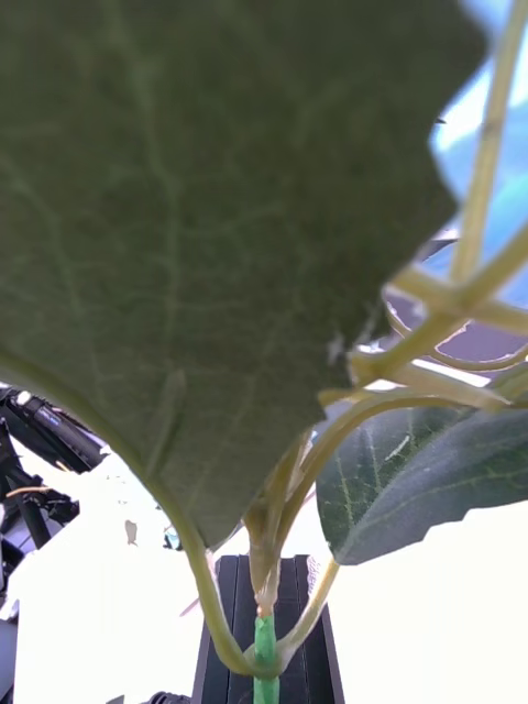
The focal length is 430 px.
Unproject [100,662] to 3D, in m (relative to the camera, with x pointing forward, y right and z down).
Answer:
(0.540, -0.199, 0.391)

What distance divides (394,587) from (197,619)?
0.245 metres

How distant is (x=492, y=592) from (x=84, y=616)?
1.782ft

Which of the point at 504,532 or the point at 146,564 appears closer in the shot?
the point at 504,532

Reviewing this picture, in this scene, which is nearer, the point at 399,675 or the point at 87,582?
the point at 399,675

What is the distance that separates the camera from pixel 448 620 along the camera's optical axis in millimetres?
372

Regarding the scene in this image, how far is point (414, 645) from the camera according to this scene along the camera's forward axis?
1.221ft

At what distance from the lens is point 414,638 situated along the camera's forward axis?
376 millimetres

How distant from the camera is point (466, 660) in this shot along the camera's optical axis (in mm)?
344

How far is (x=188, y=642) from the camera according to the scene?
19.49 inches

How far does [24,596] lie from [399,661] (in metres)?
0.666

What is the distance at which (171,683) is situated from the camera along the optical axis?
18.43 inches

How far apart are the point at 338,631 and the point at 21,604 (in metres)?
0.594

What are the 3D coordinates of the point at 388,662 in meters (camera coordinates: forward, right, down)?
(0.372, 0.113, 0.269)

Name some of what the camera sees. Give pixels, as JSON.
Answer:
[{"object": "thin green stem", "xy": [264, 645]}]

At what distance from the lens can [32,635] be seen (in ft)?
2.142

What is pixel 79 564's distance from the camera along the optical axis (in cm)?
72.6
